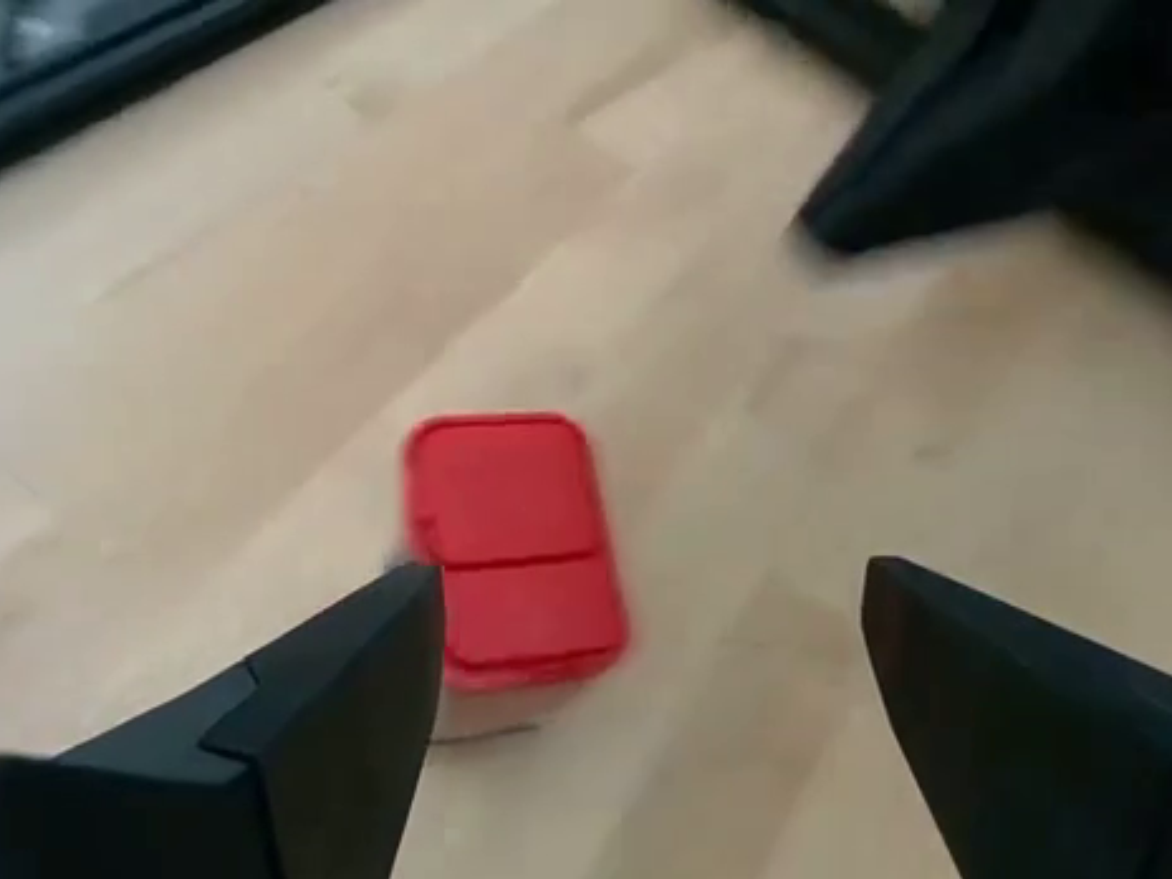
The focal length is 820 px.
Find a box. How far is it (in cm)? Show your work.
Location: (506, 541)
Opposite edges: (482, 416), (539, 690)
Size in the image = sqrt((539 - 482)**2 + (690 - 416)**2) = 280 px
Actual size ~ 6.6 cm
Depth = focal length * actual size / size in the image = 820 * 6.6 / 280 = 19.3 cm
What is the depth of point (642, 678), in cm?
26.5
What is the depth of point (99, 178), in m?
0.295
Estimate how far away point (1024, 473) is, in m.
0.353
